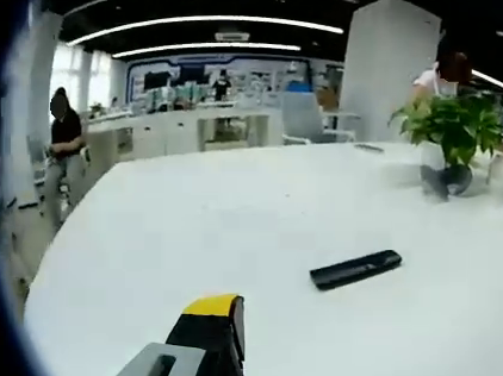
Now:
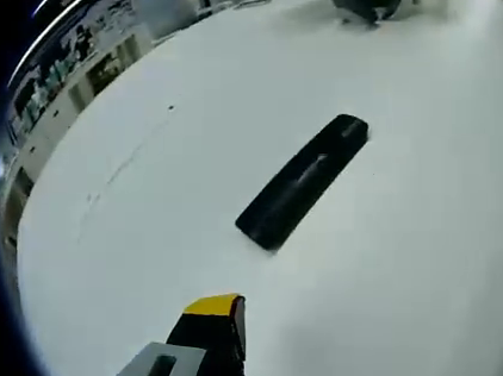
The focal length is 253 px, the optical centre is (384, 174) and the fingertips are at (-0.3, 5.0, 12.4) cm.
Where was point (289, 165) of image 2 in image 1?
[351, 261]
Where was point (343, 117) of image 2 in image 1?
[390, 251]
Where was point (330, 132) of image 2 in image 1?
[380, 256]
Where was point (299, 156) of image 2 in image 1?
[358, 259]
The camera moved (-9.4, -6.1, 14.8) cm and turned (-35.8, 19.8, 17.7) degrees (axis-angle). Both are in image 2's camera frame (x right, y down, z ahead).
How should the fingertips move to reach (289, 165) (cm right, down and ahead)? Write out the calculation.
In image 1: (351, 261)
Lens distortion: too large to triangulate
Depth ≈ 21.7 cm
Right of the camera ≈ -8.7 cm
Down from the camera ≈ -0.8 cm
Offset = (right, down, depth) − fingertips = (-8.7, -0.8, 21.7) − (-0.3, 5.0, 12.4) = (-8.4, -5.8, 9.3) cm
Would closing now pinch that exact spot? no
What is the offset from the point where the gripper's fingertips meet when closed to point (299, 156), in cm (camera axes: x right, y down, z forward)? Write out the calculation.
In image 1: (358, 259)
Lens distortion: too large to triangulate
Depth ≈ 22.4 cm
Right of the camera ≈ -7.9 cm
Down from the camera ≈ -1.7 cm
Offset = (right, down, depth) − fingertips = (-7.9, -1.7, 22.4) − (-0.3, 5.0, 12.4) = (-7.6, -6.7, 10.0) cm
Would closing now pinch that exact spot? no
